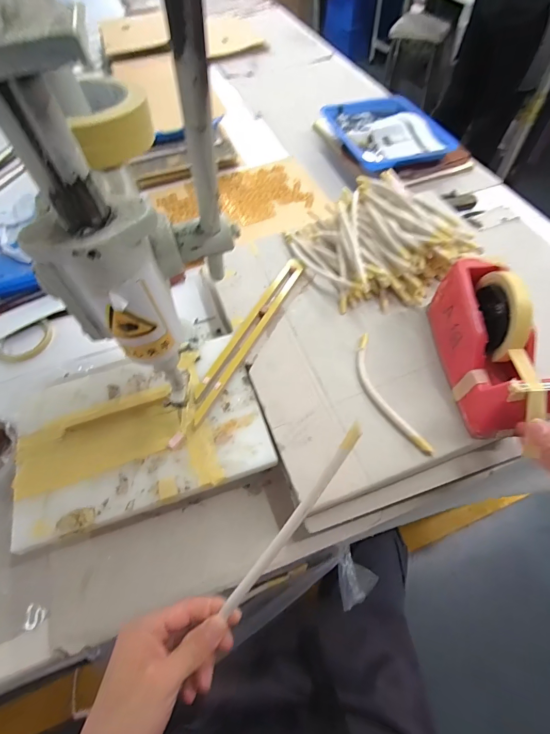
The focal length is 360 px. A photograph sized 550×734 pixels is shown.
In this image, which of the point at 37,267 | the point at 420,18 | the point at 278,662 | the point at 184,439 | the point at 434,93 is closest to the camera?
the point at 37,267

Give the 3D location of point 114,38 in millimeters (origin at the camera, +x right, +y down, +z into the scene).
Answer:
(-498, -1015, 1129)

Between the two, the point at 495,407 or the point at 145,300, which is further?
the point at 495,407

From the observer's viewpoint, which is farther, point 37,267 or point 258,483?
point 258,483

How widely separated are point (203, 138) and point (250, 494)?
390 mm

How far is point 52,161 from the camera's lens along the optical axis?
0.199 metres

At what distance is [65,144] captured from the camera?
0.656 ft

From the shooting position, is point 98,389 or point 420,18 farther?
point 420,18

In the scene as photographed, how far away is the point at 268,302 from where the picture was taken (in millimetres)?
540

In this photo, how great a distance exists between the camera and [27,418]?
46.4cm

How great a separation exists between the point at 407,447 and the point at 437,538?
850 millimetres

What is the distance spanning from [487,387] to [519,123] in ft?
6.024

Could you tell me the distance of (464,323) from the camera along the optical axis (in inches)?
16.75

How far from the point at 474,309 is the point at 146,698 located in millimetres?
463

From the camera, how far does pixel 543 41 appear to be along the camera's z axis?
127.8 cm

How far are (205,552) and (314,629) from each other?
24.9 centimetres

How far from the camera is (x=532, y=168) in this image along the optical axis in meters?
1.857

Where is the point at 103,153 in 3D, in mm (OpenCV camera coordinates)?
(-127, -158, 269)

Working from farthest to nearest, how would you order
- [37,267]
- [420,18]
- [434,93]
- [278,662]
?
1. [434,93]
2. [420,18]
3. [278,662]
4. [37,267]

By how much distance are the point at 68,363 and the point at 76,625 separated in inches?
14.37

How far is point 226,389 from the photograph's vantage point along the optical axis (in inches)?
18.62

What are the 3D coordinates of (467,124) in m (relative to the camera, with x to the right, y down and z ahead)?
(0.852, -1.071, 1.613)

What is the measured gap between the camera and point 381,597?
57.5cm
